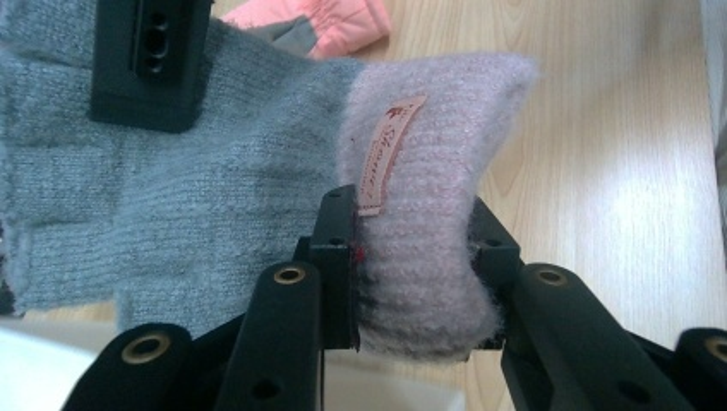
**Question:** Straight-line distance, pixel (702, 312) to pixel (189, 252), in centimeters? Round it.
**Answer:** 27 centimeters.

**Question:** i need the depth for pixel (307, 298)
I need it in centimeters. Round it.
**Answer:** 6 centimeters.

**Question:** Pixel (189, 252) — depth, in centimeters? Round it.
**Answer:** 10 centimeters.

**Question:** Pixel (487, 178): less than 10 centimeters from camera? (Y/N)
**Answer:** N.

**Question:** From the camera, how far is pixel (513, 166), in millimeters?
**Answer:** 277 millimeters.

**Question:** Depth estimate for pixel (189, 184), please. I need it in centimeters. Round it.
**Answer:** 10 centimeters.

